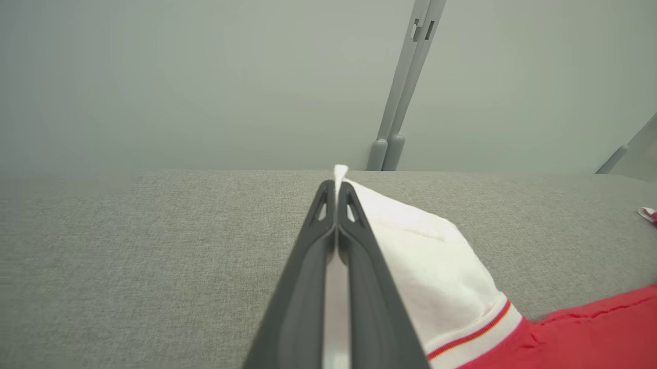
Roughly how far is the point at (514,132) from the point at (347,146) in the actual scene? Report lengths in centimetres. Number only. 48.8
between the point at (347,146) and the point at (260,263) which is further from camera point at (347,146)
From the viewpoint of this shot, is the point at (210,240) under 10 cm away? No
What's the camera's distance to the point at (264,293)? Report lengths in centimetres. Number only. 16.3
At what distance from the camera does the point at (539,179) appear? Report lengths in centimetres. Number only. 34.3
What's the z-distance of the point at (318,153) from the camera? Report lengths in centimetres. Number only. 58.3
